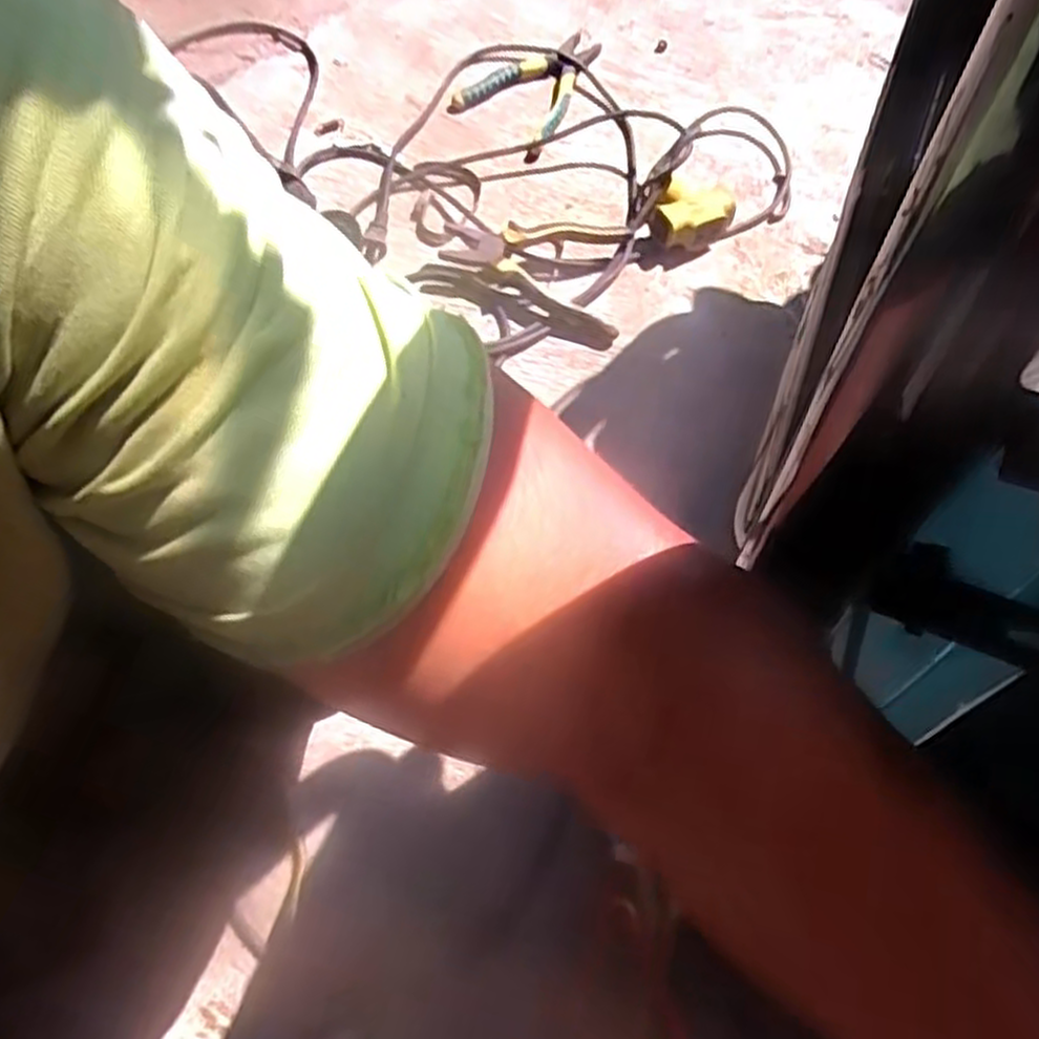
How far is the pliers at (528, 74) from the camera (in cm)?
93.6
